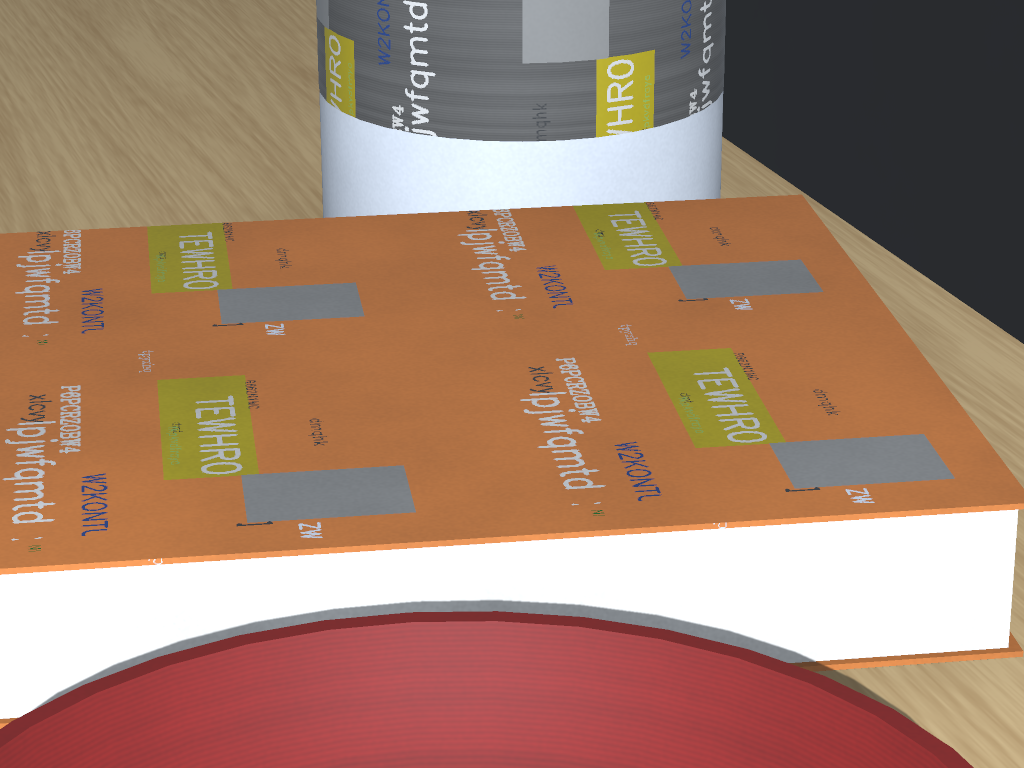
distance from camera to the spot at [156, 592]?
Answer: Roughly 422 millimetres.
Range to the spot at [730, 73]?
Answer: Estimated at 1422 millimetres.
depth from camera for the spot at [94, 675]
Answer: Depth: 426 millimetres.
